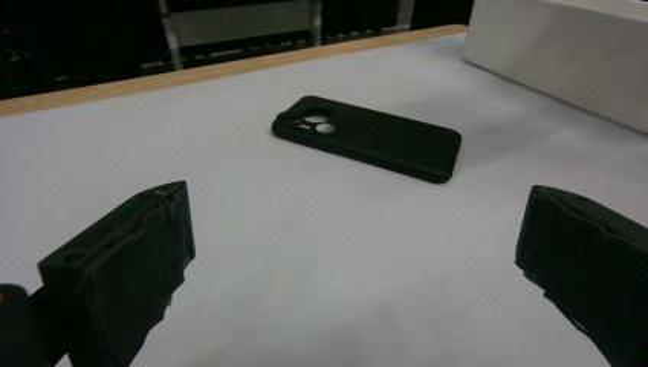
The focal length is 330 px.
camera to the surface at column 23, row 272 distance pls
Reply in plain English. -> Measured from the camera, the surface at column 23, row 272 is 7.4 inches away.
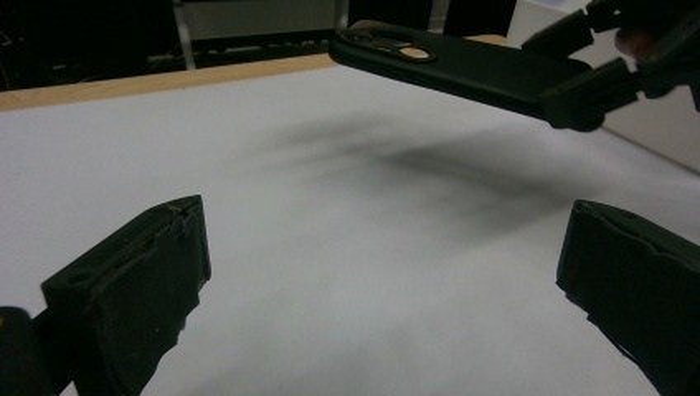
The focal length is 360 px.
camera to the surface at column 243, row 180 distance pls
Reply in plain English. -> Measured from the camera, the surface at column 243, row 180 is 10.7 inches away.
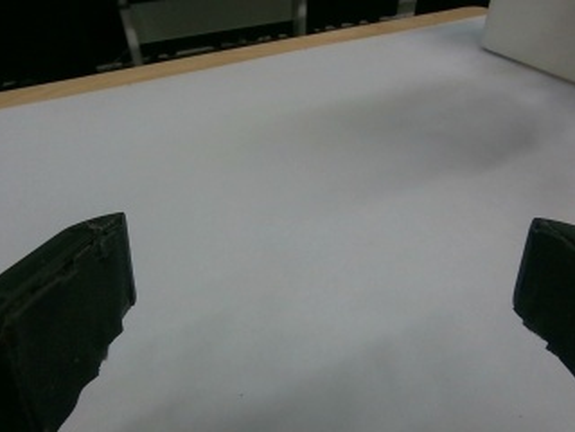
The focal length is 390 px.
camera to the surface at column 83, row 189 distance pls
Reply in plain English. -> Measured from the camera, the surface at column 83, row 189 is 10.0 inches away.
